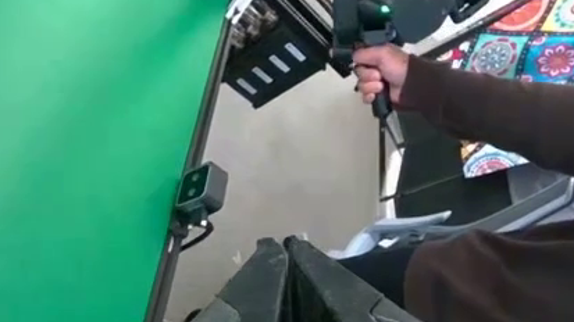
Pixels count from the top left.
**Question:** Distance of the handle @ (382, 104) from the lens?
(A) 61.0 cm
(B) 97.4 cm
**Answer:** (A)

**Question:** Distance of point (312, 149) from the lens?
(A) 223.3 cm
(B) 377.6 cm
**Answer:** (A)

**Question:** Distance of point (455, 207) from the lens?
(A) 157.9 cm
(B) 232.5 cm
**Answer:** (B)

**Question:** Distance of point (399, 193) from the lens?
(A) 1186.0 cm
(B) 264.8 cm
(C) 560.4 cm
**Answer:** (B)

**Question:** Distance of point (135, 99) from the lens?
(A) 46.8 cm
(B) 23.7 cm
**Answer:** (A)

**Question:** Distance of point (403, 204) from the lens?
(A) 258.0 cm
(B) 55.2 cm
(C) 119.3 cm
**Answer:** (A)

